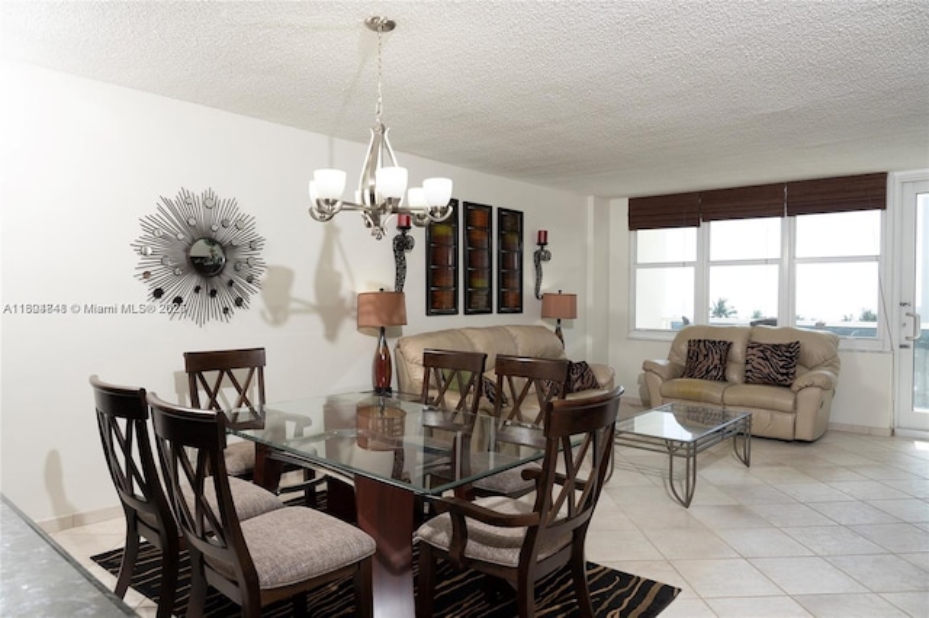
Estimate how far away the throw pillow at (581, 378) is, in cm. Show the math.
Edges: (582, 360), (582, 391)
True span ≈ 26.3 cm
Span in pixels = 391 − 360 = 31 px
Focal length ≈ 600 px
Depth = focal length × true span / span in pixels = 600 × 26.3 / 31 = 509.0 cm
